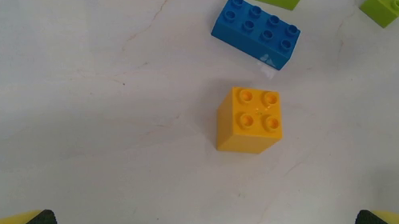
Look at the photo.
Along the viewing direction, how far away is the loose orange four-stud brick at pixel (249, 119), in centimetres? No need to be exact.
Estimated at 19 centimetres.
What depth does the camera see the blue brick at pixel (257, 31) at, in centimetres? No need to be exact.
Close to 24 centimetres.
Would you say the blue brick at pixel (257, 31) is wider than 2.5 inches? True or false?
False
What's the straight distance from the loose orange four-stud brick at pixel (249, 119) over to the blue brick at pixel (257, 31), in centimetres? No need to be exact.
It comes to 9 centimetres.
